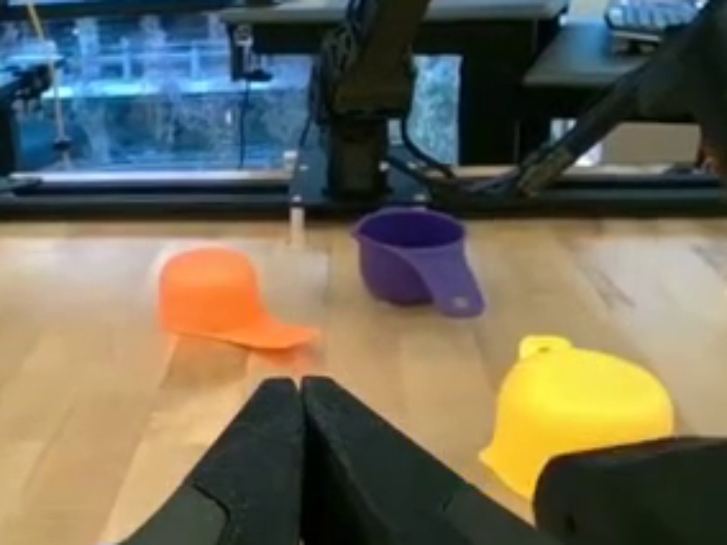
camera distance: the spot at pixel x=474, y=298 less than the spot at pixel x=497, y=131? yes
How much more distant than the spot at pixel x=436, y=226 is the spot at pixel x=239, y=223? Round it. Roughly 13 cm.
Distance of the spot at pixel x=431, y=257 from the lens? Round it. That's 57 cm.
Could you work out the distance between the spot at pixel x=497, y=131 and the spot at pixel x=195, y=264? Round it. Roughly 70 cm.
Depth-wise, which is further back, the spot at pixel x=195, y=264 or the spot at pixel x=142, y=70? The spot at pixel x=142, y=70 is the farther one.
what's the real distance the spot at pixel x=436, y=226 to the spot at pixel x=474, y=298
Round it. I get 8 cm.
